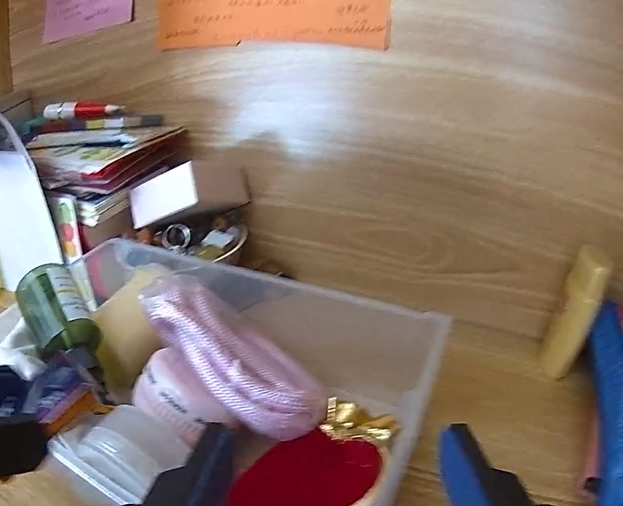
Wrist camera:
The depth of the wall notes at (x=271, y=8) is 12 in.
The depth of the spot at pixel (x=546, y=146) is 10 in.
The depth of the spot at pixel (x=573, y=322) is 10 in.
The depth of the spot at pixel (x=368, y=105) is 12 in.
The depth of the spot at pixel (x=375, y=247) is 14 in.
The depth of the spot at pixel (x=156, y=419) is 7 in.
